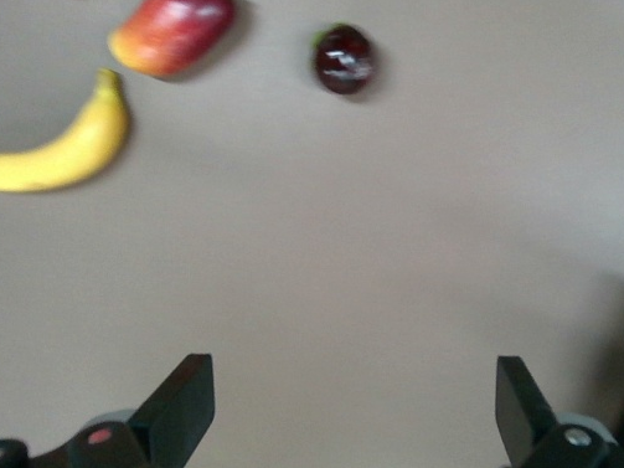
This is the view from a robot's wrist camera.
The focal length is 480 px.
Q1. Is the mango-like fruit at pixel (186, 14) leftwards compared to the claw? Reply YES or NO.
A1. YES

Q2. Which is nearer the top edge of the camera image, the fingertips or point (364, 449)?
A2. the fingertips

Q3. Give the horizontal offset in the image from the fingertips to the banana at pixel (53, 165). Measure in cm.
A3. left: 31 cm

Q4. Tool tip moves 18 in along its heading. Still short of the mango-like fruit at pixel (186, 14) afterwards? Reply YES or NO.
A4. NO

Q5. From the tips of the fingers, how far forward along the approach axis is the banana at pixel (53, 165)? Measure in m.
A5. 0.30 m

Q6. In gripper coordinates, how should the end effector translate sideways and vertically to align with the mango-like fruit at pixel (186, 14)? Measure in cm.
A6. left: 16 cm, up: 20 cm

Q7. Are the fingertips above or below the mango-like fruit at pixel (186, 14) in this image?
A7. below

